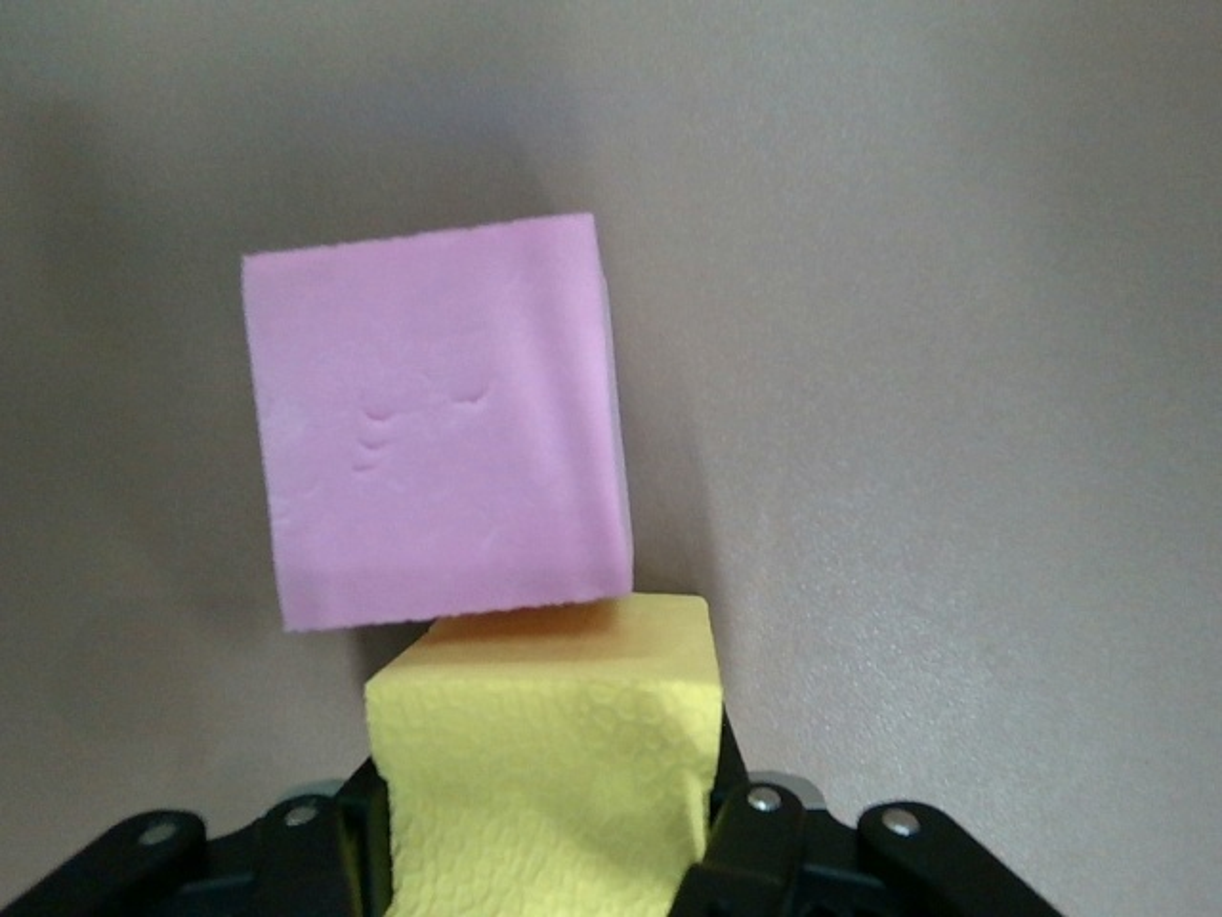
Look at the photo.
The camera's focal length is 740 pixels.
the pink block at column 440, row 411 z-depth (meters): 0.124
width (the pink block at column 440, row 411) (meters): 0.060
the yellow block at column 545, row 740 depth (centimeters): 11.9
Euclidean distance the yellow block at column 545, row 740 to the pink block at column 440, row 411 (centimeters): 5.7
